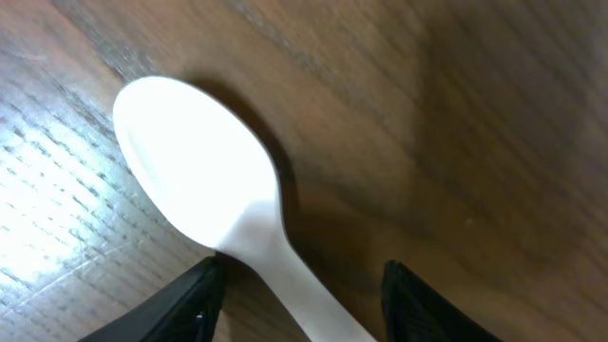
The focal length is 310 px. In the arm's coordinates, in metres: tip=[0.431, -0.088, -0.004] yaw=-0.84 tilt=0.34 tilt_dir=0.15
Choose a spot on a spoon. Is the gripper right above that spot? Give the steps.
Spoon: at (199, 161)
Spot straight below the gripper: (298, 276)
Offset right in the image ≈ -0.028 m
Offset up in the image ≈ 0.038 m
Image right, in the arm's axes = (cos(yaw), sin(yaw)) = (cos(-0.84), sin(-0.84)) = (0.667, -0.745)
Image up, in the arm's axes = (-sin(yaw), cos(yaw)) = (0.745, 0.667)
Move = offset right × image right + offset up × image up = -0.028 × (0.667, -0.745) + 0.038 × (0.745, 0.667) = (0.010, 0.046) m
New position = tip + move = (0.431, -0.088) + (0.010, 0.046) = (0.441, -0.042) m
Length of the move = √(0.010² + 0.046²) = 0.047 m
Lined up (within 0.02 m)? 0.047 ≥ 0.02, so no
